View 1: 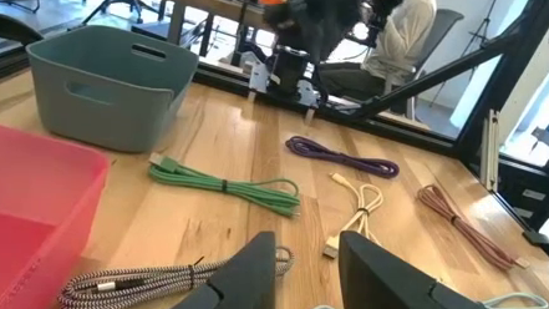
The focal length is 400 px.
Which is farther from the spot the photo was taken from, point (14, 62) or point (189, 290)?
point (14, 62)
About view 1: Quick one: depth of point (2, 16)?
0.557 m
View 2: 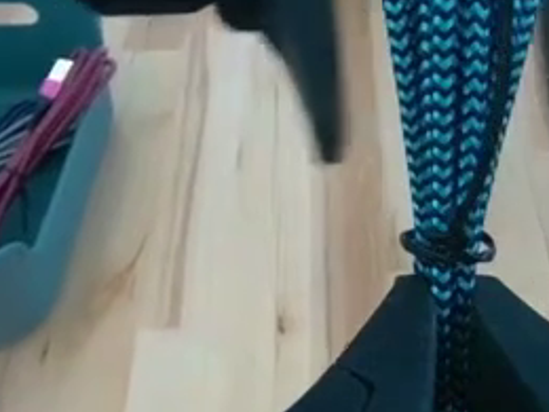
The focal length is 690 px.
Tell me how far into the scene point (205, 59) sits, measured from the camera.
0.482 m
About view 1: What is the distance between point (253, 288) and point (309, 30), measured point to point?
0.498 m
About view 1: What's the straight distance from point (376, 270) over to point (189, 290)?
0.228 m
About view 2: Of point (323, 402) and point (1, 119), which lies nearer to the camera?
point (323, 402)
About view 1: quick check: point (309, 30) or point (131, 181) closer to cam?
point (131, 181)
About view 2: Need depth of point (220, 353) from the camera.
0.350 m
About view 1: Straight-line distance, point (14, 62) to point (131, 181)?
0.284 m
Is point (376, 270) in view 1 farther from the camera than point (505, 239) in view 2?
no
